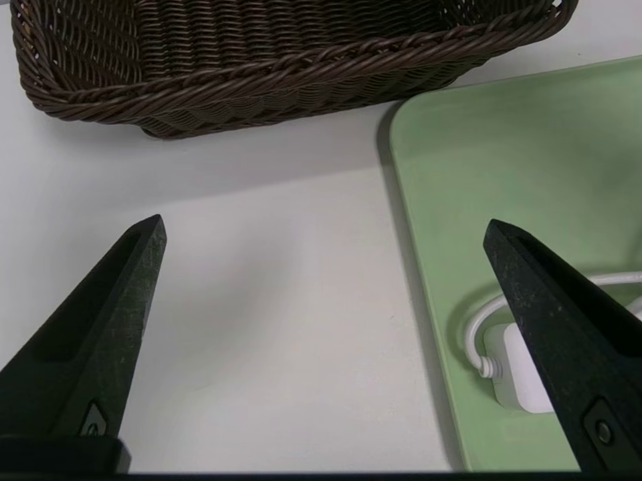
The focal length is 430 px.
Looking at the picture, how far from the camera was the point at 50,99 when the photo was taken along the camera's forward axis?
213mm

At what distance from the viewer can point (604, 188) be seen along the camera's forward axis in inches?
11.76

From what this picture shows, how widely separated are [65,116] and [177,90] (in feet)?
0.196

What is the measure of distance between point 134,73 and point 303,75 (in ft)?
0.540

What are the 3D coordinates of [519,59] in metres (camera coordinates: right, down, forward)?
(0.147, -0.134, 0.330)

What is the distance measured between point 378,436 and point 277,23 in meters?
0.301

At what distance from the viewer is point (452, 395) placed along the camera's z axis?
0.836ft

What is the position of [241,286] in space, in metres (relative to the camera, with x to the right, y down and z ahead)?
(-0.053, 0.031, 0.285)

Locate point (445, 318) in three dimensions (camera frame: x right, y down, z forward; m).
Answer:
(0.077, 0.049, 0.274)

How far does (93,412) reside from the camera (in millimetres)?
70

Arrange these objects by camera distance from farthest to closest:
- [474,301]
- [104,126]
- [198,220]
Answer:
[104,126], [198,220], [474,301]

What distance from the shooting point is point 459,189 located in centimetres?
30.0

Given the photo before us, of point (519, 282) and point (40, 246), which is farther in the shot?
point (40, 246)

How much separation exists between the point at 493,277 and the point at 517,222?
1.66 inches

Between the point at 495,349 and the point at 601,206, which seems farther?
the point at 601,206

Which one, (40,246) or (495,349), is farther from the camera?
(40,246)

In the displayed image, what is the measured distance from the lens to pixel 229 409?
26.4cm

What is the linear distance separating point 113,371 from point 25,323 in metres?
0.261

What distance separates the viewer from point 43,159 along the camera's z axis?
1.034ft

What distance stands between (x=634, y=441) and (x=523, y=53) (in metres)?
0.328

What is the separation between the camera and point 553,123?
0.313 metres

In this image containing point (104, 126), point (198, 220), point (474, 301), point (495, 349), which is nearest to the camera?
point (495, 349)

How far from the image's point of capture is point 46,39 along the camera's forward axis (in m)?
0.229
